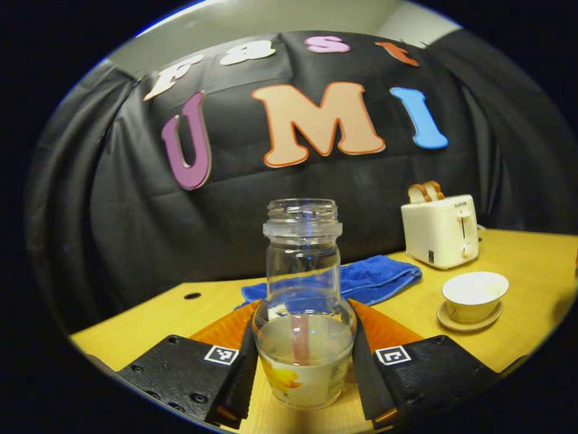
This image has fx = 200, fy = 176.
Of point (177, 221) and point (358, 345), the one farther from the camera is point (177, 221).
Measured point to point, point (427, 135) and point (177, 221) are 96.1 cm apart.
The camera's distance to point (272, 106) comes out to 54.3 cm.
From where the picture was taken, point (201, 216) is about 58.8 cm away.
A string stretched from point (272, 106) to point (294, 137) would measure 16.2 cm.
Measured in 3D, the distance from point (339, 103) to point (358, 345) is 70.1 cm.
